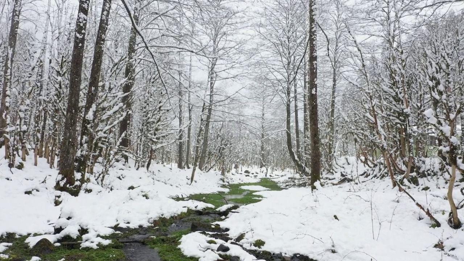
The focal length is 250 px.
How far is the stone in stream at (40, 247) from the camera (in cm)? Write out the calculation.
Opposite edges: (30, 249), (53, 249)
Physical size ~ 36.5 cm
Size in pixels = 53 - 30 = 23 px
Distance = focal length * physical size / size in pixels = 250 * 36.5 / 23 = 396.7 cm
